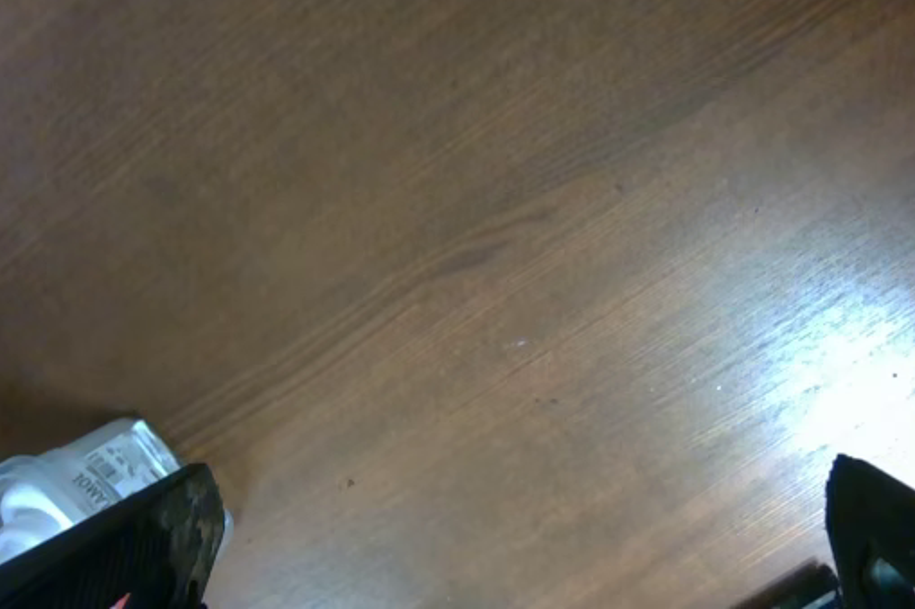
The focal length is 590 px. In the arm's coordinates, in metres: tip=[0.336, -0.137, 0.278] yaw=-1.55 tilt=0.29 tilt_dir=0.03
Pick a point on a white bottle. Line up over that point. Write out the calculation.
White bottle: at (45, 491)
Where the gripper would land: (505, 274)
Error right in the image ≈ -0.241 m
Error up in the image ≈ -0.104 m
Image right, in the arm's axes = (cos(yaw), sin(yaw)) = (cos(-1.55), sin(-1.55)) = (0.021, -1.000)
Image up, in the arm's axes = (-sin(yaw), cos(yaw)) = (1.000, 0.021)
Move = error right × image right + error up × image up = -0.241 × (0.021, -1.000) + (-0.104) × (1.000, 0.021) = (-0.109, 0.239) m
Goal = tip + move = (0.336, -0.137) + (-0.109, 0.239) = (0.227, 0.102) m
Distance to move = √((-0.109)² + 0.239²) = 0.263 m
Lined up before the move (within 0.02 m)? 0.263 ≥ 0.02, so no
